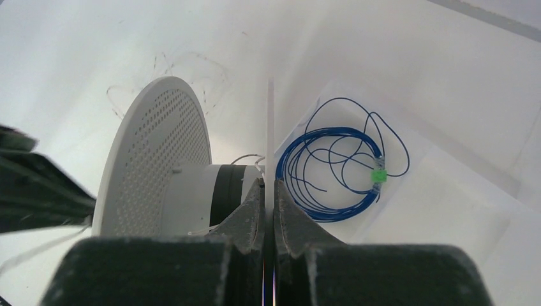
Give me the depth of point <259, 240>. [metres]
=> Roughly 0.074 metres
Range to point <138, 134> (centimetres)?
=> Roughly 12.8 centimetres
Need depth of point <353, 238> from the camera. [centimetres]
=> Roughly 36.0 centimetres
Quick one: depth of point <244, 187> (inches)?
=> Roughly 6.4 inches
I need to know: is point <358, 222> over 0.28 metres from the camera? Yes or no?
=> Yes
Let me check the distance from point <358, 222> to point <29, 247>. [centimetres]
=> Roughly 48.3 centimetres
